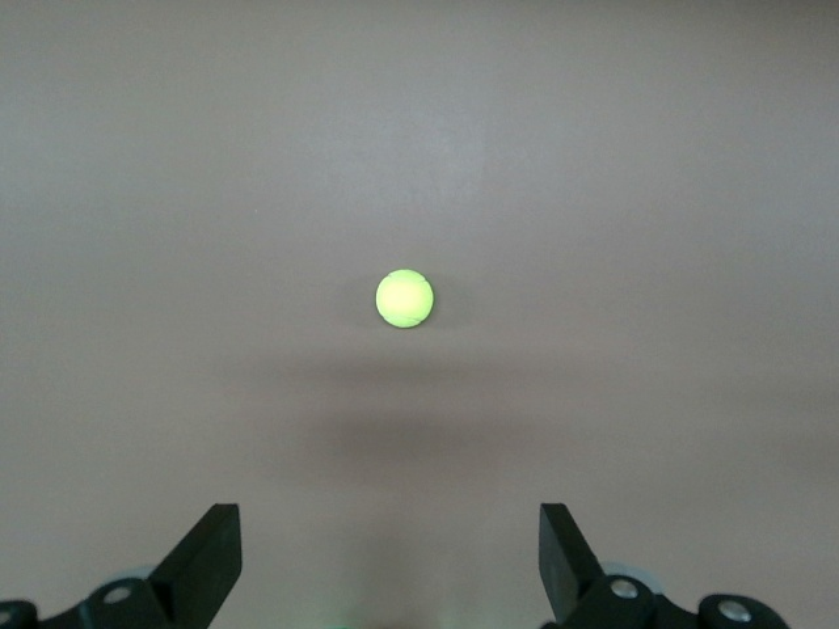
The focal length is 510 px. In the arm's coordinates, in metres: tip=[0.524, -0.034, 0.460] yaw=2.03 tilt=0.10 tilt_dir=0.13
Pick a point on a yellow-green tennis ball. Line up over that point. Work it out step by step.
Yellow-green tennis ball: pixel (403, 295)
Going straight down, the gripper lands at: (426, 306)
Gap right in the picture ~ -0.026 m
Gap up in the picture ~ 0.014 m
Picture right, in the arm's axes = (cos(yaw), sin(yaw)) = (cos(2.03), sin(2.03)) = (-0.443, 0.896)
Picture up, in the arm's axes = (-sin(yaw), cos(yaw)) = (-0.896, -0.443)
Move = gap right * picture right + gap up * picture up = -0.026 * (-0.443, 0.896) + 0.014 * (-0.896, -0.443) = (-0.001, -0.029) m
Target = tip + move = (0.524, -0.034) + (-0.001, -0.029) = (0.523, -0.063) m
Distance to move = sqrt((-0.001)**2 + (-0.029)**2) = 0.029 m
Lined up before moving (within 0.02 m)? 0.029 >= 0.02, so no
